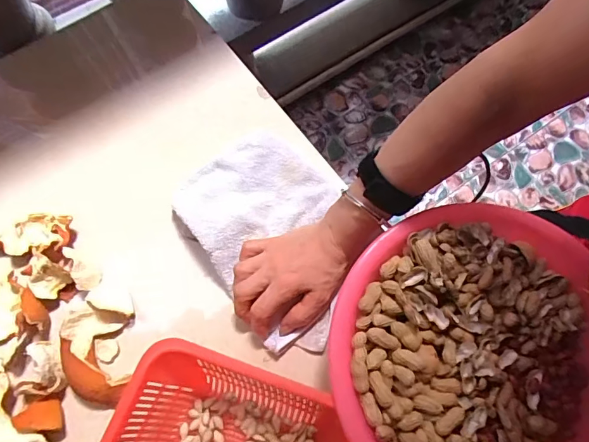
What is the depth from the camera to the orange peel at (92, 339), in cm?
41.4
